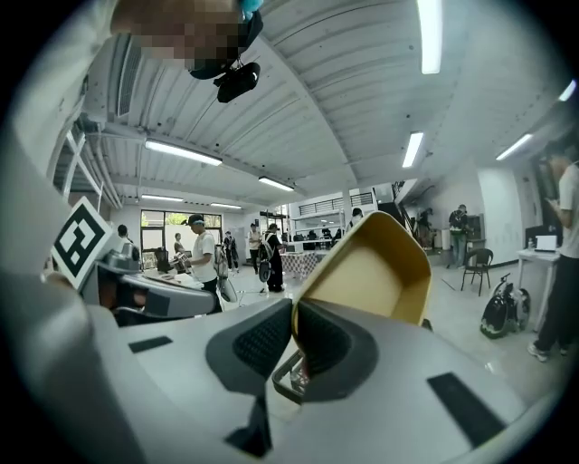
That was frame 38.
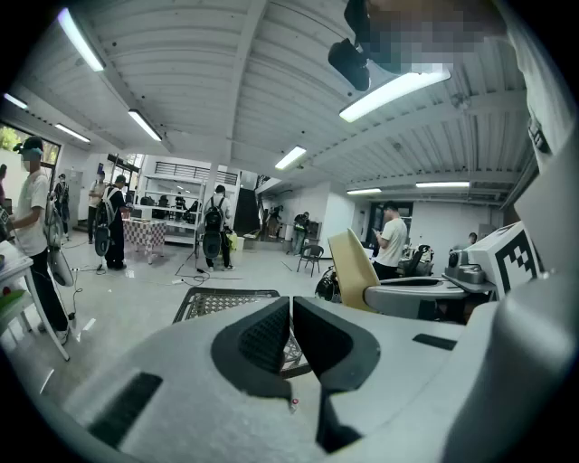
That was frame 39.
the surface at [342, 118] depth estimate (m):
1.70
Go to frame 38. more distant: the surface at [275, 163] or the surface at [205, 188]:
surface at [205, 188]
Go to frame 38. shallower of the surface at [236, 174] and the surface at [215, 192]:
surface at [236, 174]
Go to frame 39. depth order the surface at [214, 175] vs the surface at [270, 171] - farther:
surface at [270, 171]
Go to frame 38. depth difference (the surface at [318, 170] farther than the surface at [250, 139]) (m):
1.36
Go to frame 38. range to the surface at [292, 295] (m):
2.62
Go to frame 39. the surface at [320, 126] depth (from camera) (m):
1.99
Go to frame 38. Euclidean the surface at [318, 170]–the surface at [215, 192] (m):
3.26
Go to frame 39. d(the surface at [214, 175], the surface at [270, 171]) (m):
1.84
